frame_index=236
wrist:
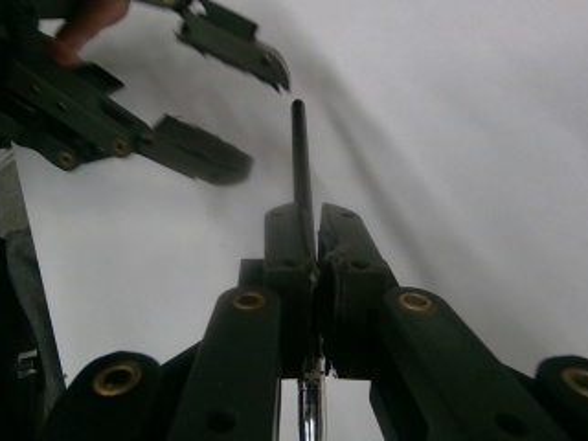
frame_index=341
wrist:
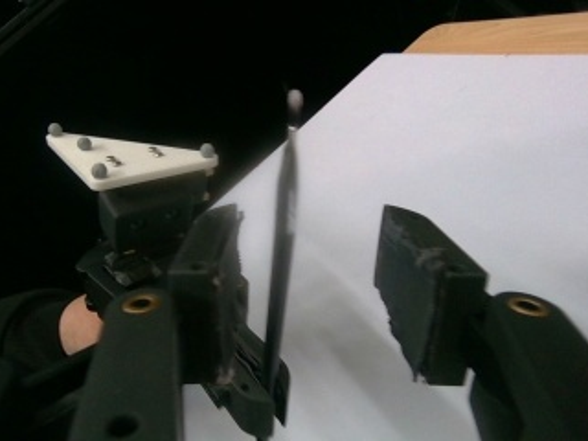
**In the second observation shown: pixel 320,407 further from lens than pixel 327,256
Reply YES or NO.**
NO

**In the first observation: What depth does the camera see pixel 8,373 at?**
230 mm

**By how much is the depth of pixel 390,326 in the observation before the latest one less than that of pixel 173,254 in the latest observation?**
151 mm

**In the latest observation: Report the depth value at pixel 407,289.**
87 mm

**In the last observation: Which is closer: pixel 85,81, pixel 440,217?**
pixel 440,217

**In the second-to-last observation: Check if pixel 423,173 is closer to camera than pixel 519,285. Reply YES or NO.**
NO

